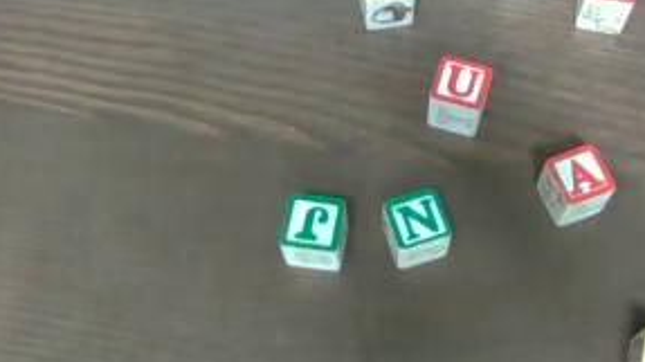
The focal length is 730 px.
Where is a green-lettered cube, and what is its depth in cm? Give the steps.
Position in the image: (313, 232)
Edge pixels: (309, 266), (318, 197)
Size in the image = sqrt((318 - 309)^2 + (266 - 197)^2) = 70 px
True size ≈ 3.6 cm
Distance = focal length * true size / size in the image = 730 * 3.6 / 70 = 37.5 cm
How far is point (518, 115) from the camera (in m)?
0.438
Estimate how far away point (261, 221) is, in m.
0.405
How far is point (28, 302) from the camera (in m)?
0.382
